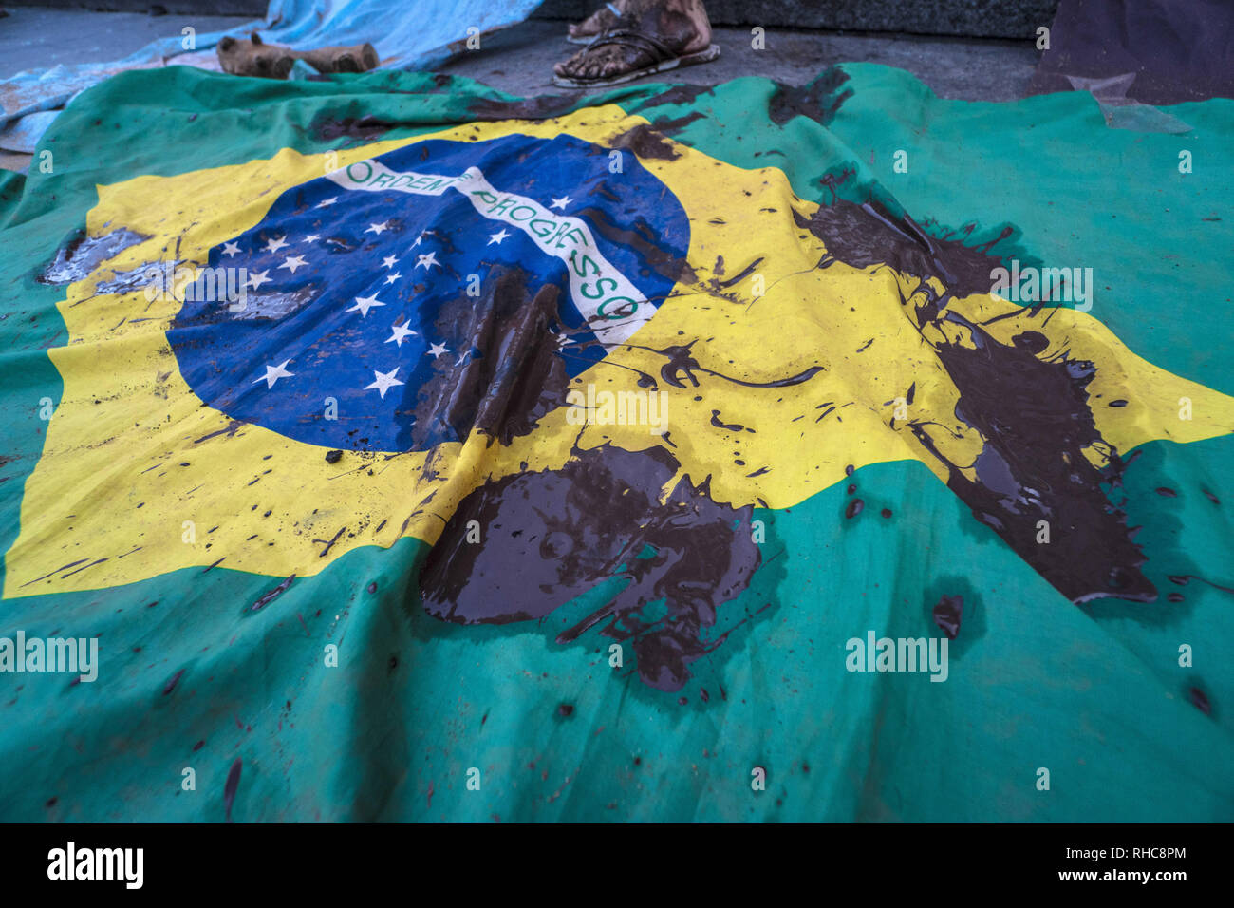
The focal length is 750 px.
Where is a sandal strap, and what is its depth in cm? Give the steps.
Location: (634, 42)
Opposite edges: (596, 36), (675, 54)
Size in the image = √((675 - 596)² + (54 - 36)²) = 81 px
Actual size ≈ 12.0 cm
Depth = focal length · actual size / size in the image = 750 · 12.0 / 81 = 111.1 cm
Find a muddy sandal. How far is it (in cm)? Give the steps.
Location: (645, 49)
Opposite edges: (553, 75), (719, 46)
Size in the image = √((719 - 553)² + (75 - 46)²) = 169 px
Actual size ≈ 25.0 cm
Depth = focal length · actual size / size in the image = 750 · 25.0 / 169 = 110.9 cm
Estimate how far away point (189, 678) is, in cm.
44.8
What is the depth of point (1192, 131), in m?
0.764
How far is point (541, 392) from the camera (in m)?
0.589
